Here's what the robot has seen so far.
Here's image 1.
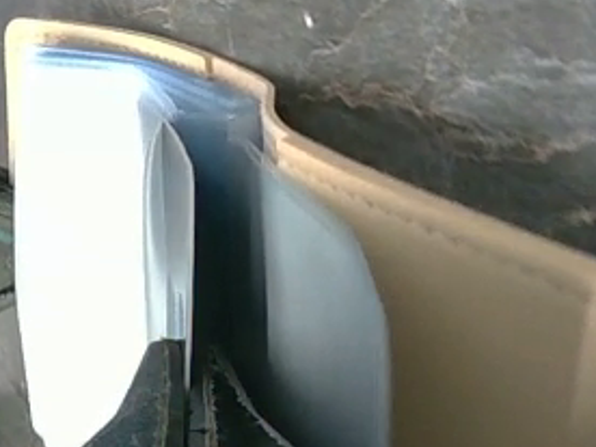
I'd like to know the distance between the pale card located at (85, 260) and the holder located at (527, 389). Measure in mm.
102
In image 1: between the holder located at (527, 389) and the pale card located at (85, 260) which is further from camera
pale card
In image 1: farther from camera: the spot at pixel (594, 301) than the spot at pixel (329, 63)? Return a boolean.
False
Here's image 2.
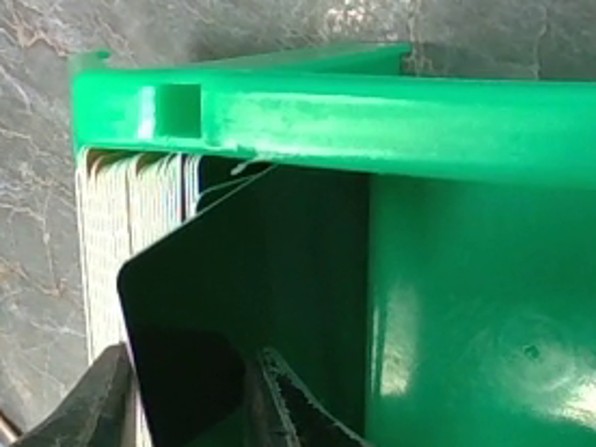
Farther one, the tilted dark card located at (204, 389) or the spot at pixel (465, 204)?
spot at pixel (465, 204)
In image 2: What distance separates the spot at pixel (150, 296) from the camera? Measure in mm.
118
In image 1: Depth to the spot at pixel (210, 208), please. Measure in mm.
148
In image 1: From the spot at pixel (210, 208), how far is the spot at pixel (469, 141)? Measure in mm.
56
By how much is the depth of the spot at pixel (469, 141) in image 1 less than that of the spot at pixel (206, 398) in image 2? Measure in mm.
27
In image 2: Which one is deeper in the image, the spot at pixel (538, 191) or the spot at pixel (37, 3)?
spot at pixel (37, 3)
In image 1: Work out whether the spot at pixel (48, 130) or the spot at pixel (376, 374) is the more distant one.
spot at pixel (48, 130)
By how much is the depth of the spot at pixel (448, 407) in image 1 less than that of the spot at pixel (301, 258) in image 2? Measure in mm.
40
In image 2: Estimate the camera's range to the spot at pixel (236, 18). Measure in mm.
189
